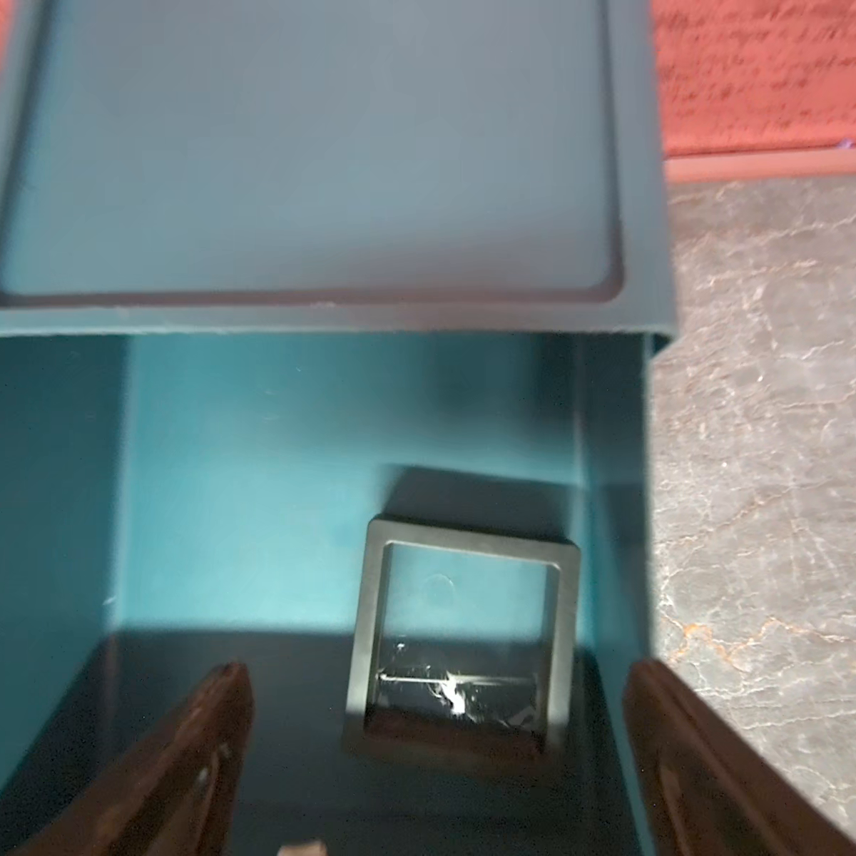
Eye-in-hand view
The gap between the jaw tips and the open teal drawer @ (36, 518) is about 13.6 centimetres.
